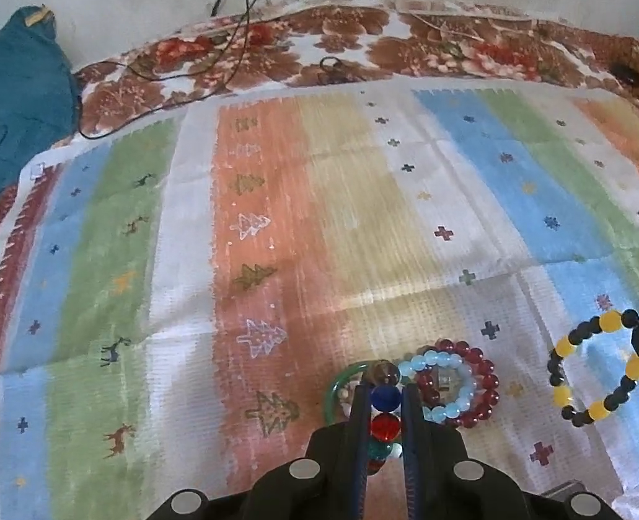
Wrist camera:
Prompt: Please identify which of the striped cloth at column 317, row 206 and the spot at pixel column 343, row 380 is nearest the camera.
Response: The spot at pixel column 343, row 380 is the nearer one.

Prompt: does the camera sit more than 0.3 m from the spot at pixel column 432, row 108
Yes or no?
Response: Yes

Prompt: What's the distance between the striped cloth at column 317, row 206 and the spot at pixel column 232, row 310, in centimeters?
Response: 14.7 cm

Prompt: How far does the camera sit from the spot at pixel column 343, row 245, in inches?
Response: 14.7 in from the camera.

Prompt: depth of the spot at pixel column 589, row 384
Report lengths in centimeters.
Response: Roughly 25.3 cm.

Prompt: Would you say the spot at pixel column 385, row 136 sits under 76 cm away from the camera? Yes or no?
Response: Yes

